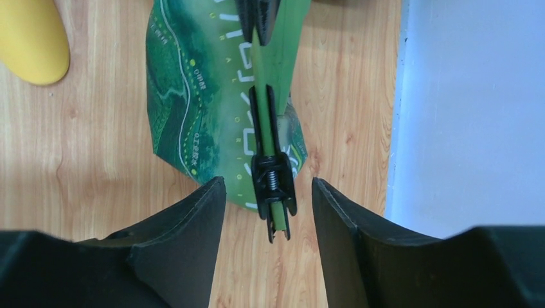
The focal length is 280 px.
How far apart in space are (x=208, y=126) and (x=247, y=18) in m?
0.09

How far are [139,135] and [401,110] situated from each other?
1.384 feet

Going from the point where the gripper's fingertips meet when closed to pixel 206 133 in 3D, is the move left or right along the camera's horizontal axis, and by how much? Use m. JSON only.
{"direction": "left", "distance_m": 0.041}

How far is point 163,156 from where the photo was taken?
0.770ft

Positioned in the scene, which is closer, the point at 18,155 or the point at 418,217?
the point at 18,155

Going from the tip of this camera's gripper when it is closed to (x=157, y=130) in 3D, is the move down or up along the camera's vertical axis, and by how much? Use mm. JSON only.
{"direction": "up", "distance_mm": 37}

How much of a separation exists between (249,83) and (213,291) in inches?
11.42

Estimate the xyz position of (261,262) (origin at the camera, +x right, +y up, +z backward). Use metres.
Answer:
(-0.012, -0.151, -0.379)

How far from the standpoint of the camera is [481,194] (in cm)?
37.1

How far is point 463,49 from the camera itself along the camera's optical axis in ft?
1.30

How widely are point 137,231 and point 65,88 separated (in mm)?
266

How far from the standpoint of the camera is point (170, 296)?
7.0 centimetres

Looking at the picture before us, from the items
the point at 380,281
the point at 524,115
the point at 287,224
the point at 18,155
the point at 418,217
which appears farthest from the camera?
the point at 418,217

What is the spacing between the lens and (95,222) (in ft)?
0.95

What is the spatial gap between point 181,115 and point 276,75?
0.09 meters

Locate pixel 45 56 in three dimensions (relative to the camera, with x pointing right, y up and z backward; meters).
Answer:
(-0.204, 0.088, -0.249)

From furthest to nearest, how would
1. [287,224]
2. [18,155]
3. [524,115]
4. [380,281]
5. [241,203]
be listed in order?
[524,115]
[18,155]
[241,203]
[287,224]
[380,281]

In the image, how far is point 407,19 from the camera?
473mm

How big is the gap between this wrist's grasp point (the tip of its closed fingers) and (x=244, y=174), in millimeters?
51

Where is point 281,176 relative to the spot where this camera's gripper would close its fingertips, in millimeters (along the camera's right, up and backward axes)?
(13, 5, -3)

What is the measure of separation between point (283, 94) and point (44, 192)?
0.26 metres

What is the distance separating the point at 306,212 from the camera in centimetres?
40.3

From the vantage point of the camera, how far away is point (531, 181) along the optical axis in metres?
0.32

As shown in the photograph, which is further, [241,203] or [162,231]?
[241,203]

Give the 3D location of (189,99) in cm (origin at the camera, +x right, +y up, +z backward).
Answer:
(-6.2, 4.1, -21.2)

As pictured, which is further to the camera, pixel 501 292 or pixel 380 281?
pixel 380 281

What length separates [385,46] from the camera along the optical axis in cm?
43.9
